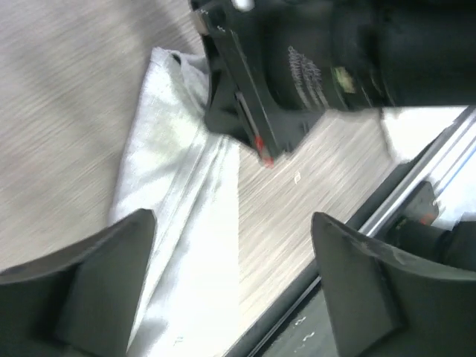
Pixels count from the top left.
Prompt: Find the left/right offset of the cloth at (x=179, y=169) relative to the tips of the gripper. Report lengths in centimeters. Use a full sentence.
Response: The left/right gap between the gripper fingers and the cloth at (x=179, y=169) measures 4.7 centimeters left.

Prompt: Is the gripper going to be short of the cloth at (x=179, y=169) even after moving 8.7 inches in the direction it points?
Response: No

